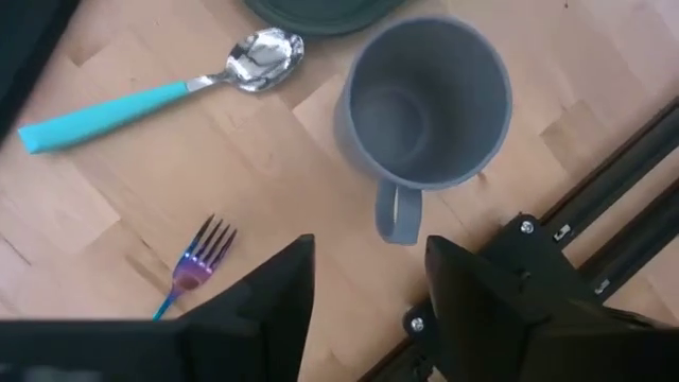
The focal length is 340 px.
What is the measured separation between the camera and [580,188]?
0.255 m

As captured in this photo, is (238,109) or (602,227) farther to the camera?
(602,227)

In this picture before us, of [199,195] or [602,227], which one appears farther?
[602,227]

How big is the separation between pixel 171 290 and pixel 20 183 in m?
0.124

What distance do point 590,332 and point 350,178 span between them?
0.203 metres

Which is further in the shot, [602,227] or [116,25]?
[602,227]

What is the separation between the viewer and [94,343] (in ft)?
0.112

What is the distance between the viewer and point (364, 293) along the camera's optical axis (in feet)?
0.804

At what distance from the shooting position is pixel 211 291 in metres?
0.239

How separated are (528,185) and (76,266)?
324mm

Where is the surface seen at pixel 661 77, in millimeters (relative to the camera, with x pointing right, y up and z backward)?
(241, 85, -256)

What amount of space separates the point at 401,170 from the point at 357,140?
82mm

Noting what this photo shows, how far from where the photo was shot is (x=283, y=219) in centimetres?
24.1

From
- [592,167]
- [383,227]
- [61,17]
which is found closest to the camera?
[383,227]

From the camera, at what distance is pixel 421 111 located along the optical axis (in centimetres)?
24.7

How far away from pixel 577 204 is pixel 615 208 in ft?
0.158

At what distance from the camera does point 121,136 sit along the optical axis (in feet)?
0.764

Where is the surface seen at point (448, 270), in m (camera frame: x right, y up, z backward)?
(0.026, -0.019, -0.083)

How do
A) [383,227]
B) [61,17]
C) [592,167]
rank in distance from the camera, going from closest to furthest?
[383,227] < [61,17] < [592,167]

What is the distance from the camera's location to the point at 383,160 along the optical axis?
0.807ft

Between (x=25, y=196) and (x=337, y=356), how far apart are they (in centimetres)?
24.0

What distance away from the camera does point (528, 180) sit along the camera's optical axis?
0.251m

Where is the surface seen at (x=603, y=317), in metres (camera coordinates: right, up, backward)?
(0.043, -0.021, -0.056)
